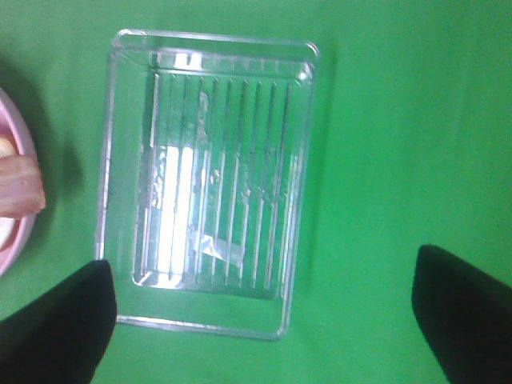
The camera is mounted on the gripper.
**Question:** please estimate depth for the bacon strip
(Unit: inches) Tell me briefly.
**Answer:** Roughly 11 inches from the viewpoint.

**Question:** side-to-side offset of the bacon strip from fingertips
(Unit: inches) Tell me briefly.
**Answer:** Close to 6 inches left.

